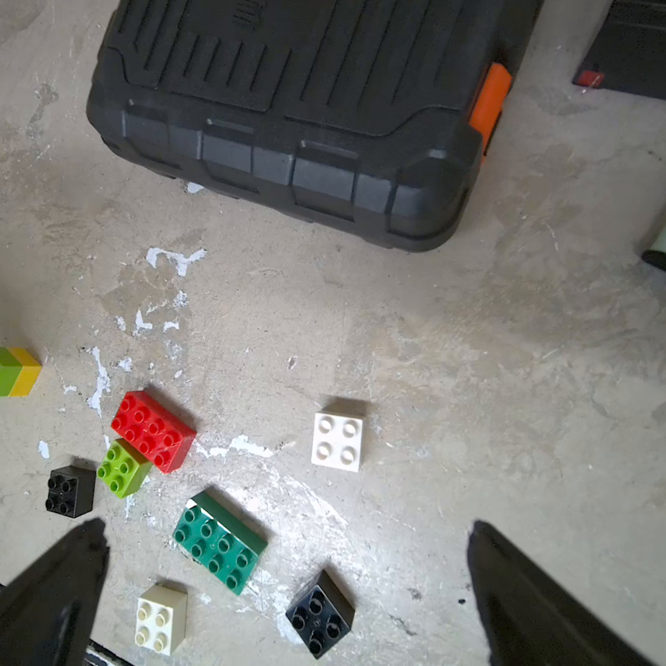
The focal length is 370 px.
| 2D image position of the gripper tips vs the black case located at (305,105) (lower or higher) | Lower. |
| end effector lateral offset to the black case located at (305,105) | 1.3 cm to the right. |
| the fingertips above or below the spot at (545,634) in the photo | Above. |
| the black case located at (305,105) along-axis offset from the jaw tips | 18.3 cm. |
